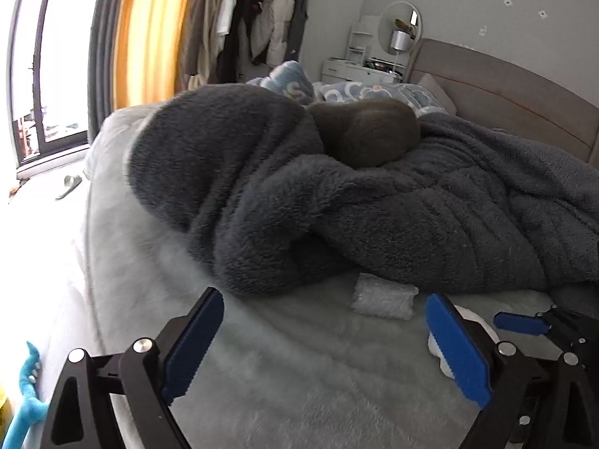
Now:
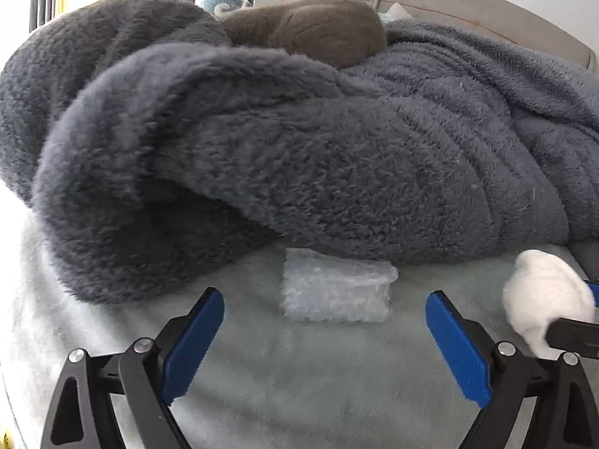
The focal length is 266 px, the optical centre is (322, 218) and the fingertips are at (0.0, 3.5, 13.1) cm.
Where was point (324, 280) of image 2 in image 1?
[380, 290]
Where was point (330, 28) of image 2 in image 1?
[384, 132]
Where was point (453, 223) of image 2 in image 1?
[450, 266]
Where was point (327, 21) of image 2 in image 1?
[383, 126]
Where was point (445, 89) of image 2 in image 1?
[456, 181]
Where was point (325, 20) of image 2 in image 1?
[381, 126]
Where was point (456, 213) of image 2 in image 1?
[453, 260]
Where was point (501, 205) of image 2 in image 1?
[484, 258]
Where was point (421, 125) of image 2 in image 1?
[437, 209]
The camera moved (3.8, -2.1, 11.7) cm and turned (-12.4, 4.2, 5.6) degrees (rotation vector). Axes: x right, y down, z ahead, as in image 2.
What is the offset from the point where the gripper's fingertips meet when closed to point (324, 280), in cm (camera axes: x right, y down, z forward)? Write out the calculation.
Match in image 1: (380, 290)
Lens distortion: small
Without the rotation = (380, 290) rotated by (12.4, -4.2, -5.6) degrees = (362, 226)
Parallax in y = 226 - 280 = -54 px
Pixels from centre = 226 - 218 = 8 px
Depth = (focal length · move down - pixels from centre · move ahead) / parallax = (266 · (-2.1) - 8 · 11.7) / (-54) = (-558.6 - 93.6) / (-54) = -652.2 / (-54) = 12.1 cm
Right of the camera = (x - centre x) · depth / focal length = (324 - 322) · 12.1 / 266 = 0.1 cm
Down from the camera = (y - centre y) · depth / focal length = (280 - 218) · 12.1 / 266 = 2.8 cm
From the fingertips = (right, down, depth) - fingertips = (0.1, 2.8, 12.1) - (0.0, 3.5, 13.1) = (0.1, -0.7, -1.0) cm
Between the fingers? yes
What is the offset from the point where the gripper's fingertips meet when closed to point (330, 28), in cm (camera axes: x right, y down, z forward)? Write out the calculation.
Match in image 1: (384, 132)
Lens distortion: too large to triangulate
Depth ≈ 20.5 cm
Right of the camera ≈ 0.7 cm
Down from the camera ≈ -18.0 cm
From the fingertips = (right, down, depth) - fingertips = (0.7, -18.0, 20.5) - (0.0, 3.5, 13.1) = (0.7, -21.5, 7.4) cm
Between the fingers? no
